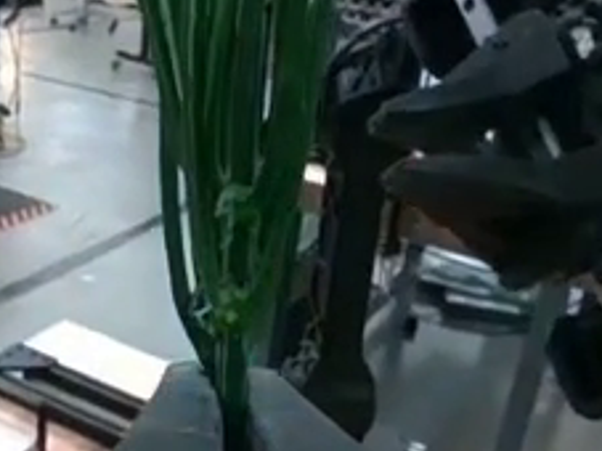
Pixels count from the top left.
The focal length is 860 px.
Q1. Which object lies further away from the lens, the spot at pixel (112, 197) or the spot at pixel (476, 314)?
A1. The spot at pixel (112, 197).

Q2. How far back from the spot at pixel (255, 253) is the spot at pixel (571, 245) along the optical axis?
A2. About 8.2 inches.

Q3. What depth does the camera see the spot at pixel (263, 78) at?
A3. About 4.0 inches.

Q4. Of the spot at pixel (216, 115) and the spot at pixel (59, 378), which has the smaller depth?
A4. The spot at pixel (216, 115).

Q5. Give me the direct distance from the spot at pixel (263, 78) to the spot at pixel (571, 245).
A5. About 9.2 inches.

